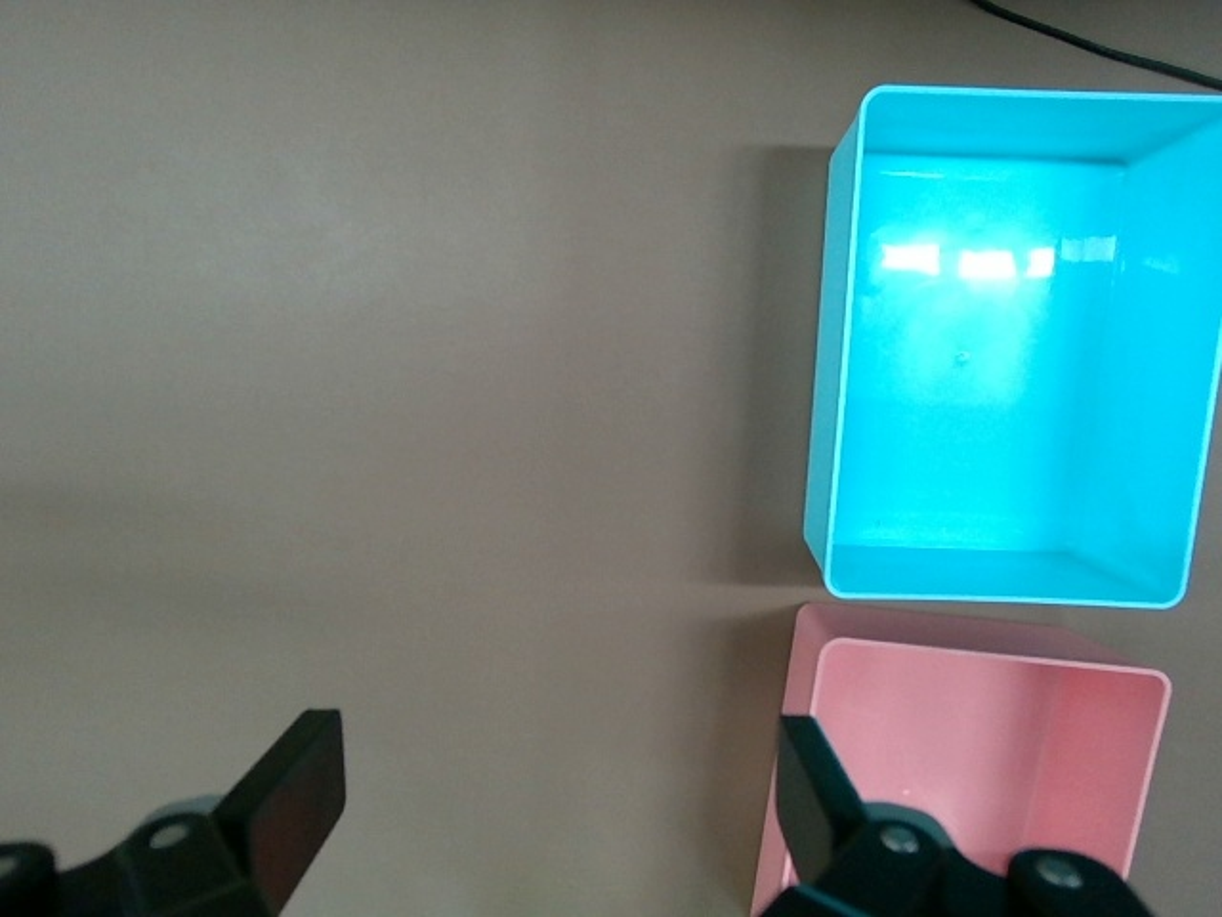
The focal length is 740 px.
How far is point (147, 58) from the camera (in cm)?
53.2
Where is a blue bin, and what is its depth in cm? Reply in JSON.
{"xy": [1020, 316], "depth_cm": 55.3}
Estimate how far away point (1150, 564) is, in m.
0.493
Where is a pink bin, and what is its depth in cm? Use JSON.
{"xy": [1012, 730], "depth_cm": 59.5}
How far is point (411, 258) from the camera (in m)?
0.550
